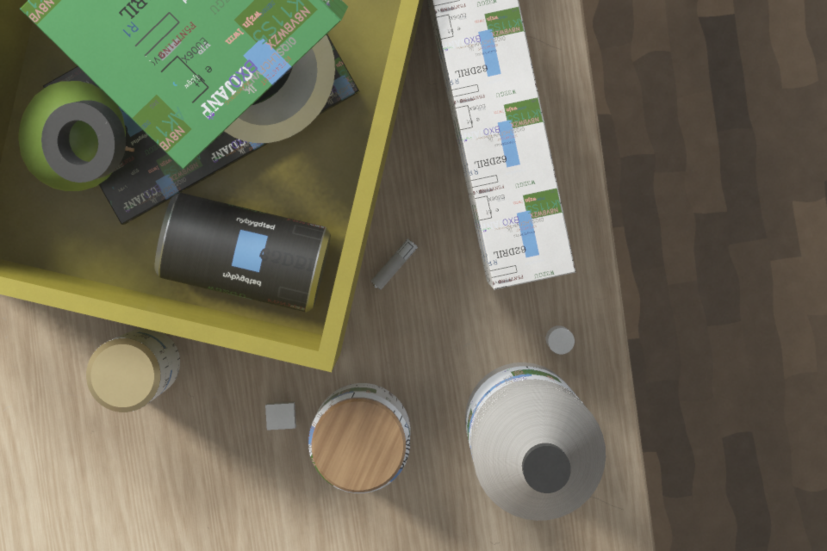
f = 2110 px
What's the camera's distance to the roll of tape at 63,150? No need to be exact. 1.5 m
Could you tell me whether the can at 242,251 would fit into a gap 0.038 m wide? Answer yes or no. No
